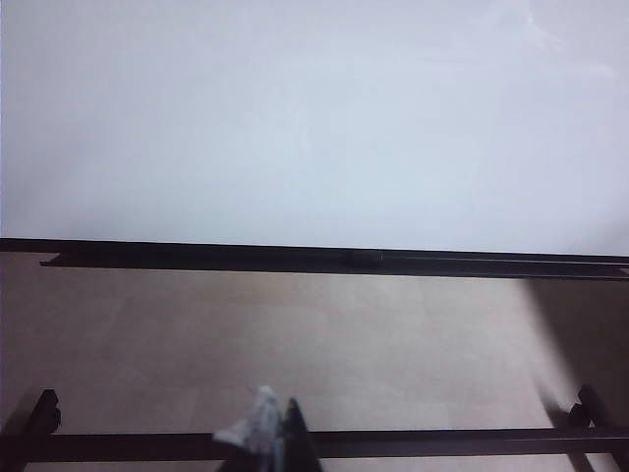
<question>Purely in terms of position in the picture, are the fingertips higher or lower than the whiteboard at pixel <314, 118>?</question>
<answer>Lower</answer>
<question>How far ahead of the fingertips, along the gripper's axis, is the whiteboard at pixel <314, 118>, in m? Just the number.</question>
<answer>0.327</answer>
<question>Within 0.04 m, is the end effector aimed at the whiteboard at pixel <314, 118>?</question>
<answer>Yes</answer>
